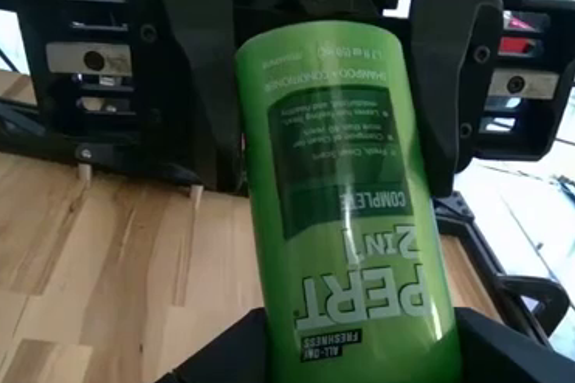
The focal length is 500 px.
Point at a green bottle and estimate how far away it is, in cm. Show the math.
Position in the image: (364, 348)
Edge pixels: (262, 280), (441, 260)
Apparent size = sqrt((441 - 262)^2 + (280 - 260)^2) = 180 px
Real size: about 3.5 cm
Distance = focal length * real size / apparent size = 500 * 3.5 / 180 = 9.7 cm
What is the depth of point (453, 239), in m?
0.597
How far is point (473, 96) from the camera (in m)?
0.165
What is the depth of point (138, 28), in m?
0.144
